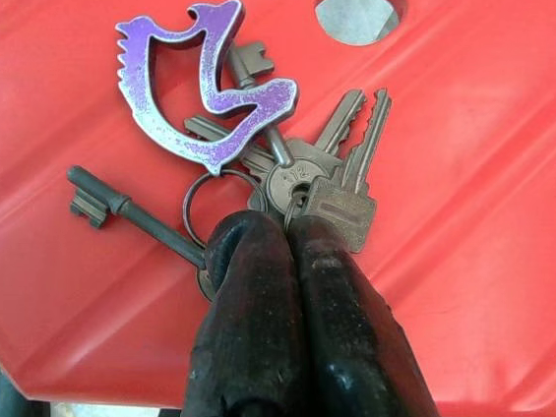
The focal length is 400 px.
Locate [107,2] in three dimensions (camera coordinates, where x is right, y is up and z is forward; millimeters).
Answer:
(-55, 67, 126)

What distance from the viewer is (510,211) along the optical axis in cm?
11.9

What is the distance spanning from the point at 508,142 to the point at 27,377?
0.527 feet

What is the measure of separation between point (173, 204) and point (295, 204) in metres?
0.036

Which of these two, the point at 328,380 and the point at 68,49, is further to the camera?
the point at 68,49

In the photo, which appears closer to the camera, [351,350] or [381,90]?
[351,350]

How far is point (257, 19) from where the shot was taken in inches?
4.97

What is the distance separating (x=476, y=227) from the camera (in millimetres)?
118

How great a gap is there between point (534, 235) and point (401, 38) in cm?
7.4

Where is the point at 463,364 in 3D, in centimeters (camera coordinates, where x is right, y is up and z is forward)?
(5.2, -4.4, 11.2)

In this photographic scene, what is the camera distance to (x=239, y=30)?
0.130m

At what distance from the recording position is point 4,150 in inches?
4.68

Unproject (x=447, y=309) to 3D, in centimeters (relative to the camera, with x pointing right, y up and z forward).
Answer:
(4.8, -2.8, 11.3)

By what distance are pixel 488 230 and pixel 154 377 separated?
106 millimetres

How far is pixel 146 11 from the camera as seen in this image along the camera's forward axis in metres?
0.125

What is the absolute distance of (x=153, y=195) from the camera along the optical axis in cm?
11.6

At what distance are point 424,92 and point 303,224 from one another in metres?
0.070

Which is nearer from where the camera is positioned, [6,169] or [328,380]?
[328,380]

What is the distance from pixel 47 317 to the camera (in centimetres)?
11.1

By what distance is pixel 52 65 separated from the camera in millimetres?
124

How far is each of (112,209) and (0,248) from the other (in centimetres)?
3.5
